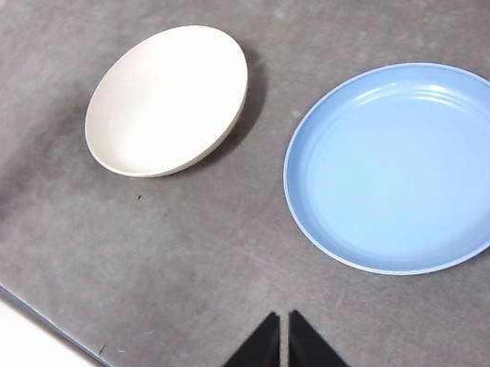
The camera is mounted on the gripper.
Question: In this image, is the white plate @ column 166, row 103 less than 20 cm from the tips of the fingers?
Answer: no

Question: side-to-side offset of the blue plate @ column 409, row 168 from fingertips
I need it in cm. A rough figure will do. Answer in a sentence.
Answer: Compared with the fingertips, the blue plate @ column 409, row 168 sits off to the side by 11 cm right.

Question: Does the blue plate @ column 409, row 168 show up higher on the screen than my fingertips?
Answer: Yes.

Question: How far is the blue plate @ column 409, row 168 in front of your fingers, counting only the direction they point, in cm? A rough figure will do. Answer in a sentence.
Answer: The forward offset of the blue plate @ column 409, row 168 from the gripper's fingertips along the gripper's axis is 26 cm.

